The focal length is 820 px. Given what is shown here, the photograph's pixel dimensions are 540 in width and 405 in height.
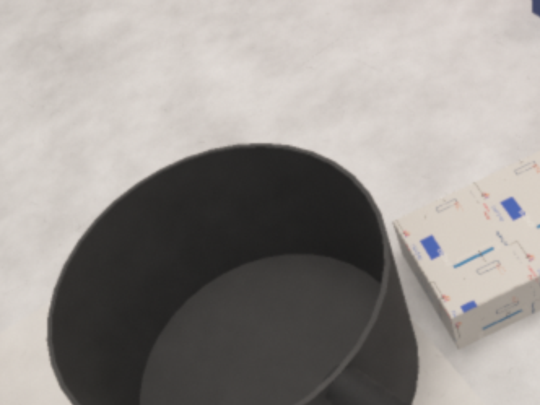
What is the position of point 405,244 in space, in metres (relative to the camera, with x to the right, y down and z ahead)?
(0.088, 0.027, 0.531)

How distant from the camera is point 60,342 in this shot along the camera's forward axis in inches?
18.69

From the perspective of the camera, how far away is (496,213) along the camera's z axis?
521mm

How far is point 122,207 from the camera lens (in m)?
0.524

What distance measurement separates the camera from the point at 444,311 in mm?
494

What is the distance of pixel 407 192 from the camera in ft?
1.990

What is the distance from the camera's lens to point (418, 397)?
49.8cm

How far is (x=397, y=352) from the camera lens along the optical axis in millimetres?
451

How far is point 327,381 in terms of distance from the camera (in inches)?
15.53

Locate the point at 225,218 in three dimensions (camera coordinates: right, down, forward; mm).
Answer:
(-30, 11, 566)

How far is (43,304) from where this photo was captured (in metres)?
0.646
